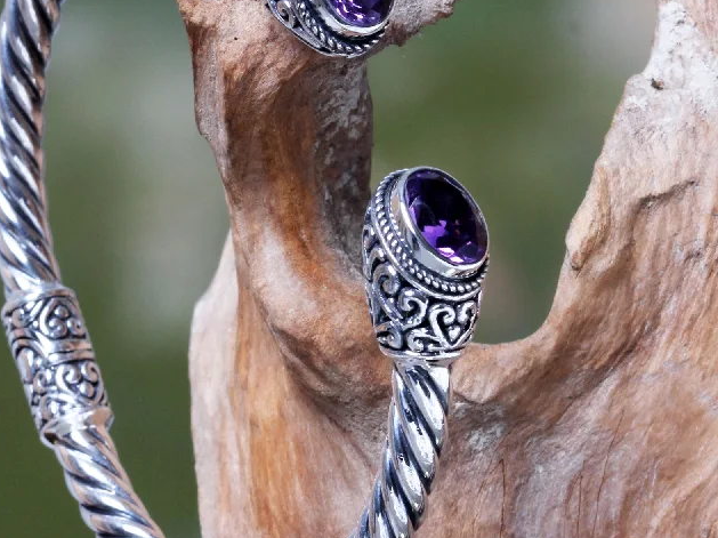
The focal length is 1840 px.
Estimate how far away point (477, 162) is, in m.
0.204
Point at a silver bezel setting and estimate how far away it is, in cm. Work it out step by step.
Pixel: (416, 284)
Edges: (377, 189), (445, 360)
Apparent size = sqrt((445 - 377)**2 + (360 - 189)**2) = 184 px
Real size ~ 1.4 cm
Depth = focal length * real size / apparent size = 1840 * 1.4 / 184 = 14.0 cm
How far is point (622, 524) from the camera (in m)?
0.155
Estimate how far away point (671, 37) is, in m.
0.155
